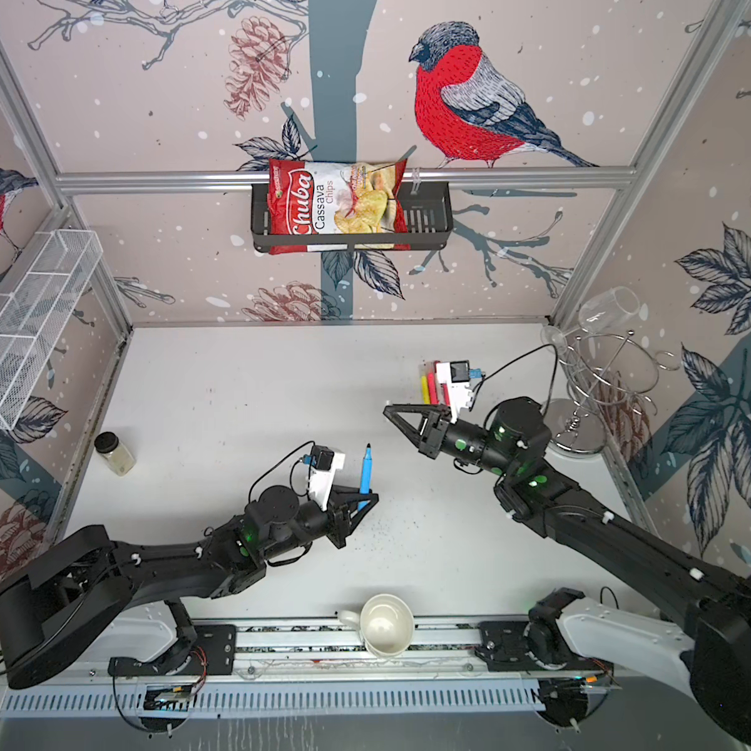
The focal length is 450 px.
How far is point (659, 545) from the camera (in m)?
0.489
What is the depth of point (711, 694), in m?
0.431
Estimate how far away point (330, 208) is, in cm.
89.8
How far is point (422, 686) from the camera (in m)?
0.718
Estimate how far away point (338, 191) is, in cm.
87.9
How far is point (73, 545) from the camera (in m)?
0.466
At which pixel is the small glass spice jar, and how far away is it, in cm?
(110, 447), 88.1 cm
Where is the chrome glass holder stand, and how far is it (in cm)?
(612, 375), 103.2 cm
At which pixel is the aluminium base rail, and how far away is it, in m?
(290, 668), 0.736 m
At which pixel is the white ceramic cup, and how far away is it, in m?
(385, 620), 0.768 m
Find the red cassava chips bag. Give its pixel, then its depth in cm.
(313, 206), 89.9 cm
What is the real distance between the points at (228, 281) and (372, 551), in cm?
73.6
